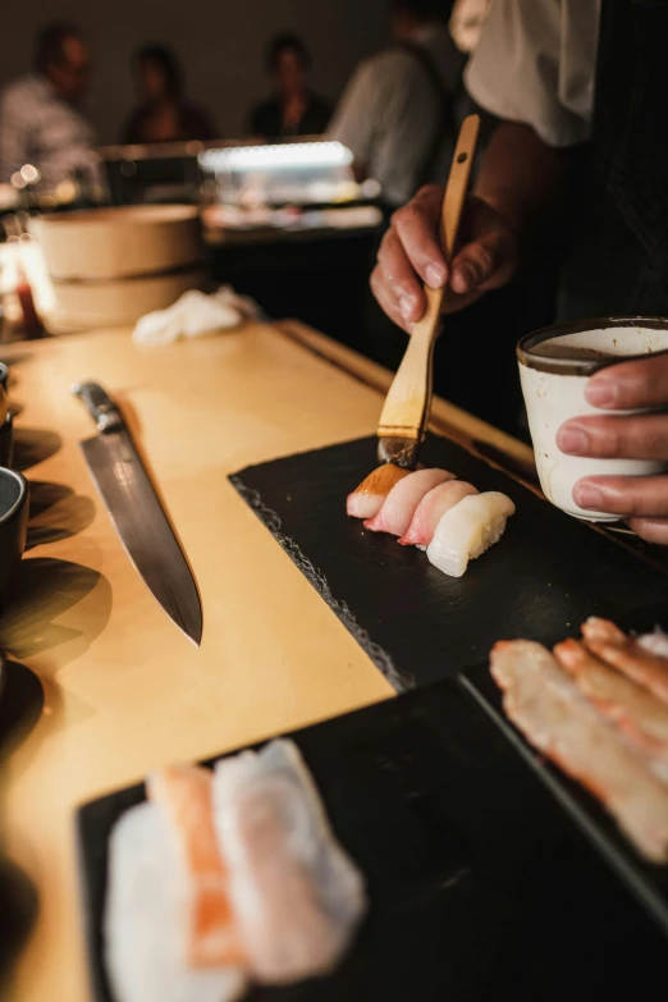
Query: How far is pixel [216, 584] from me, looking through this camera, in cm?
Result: 53.8 centimeters
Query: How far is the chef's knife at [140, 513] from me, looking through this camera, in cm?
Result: 59.1 centimeters
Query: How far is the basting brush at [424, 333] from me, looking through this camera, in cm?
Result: 63.2 centimeters
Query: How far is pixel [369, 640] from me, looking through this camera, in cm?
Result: 49.5 centimeters
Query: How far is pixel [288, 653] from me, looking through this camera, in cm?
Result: 49.2 centimeters
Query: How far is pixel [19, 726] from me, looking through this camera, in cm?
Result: 45.9 centimeters
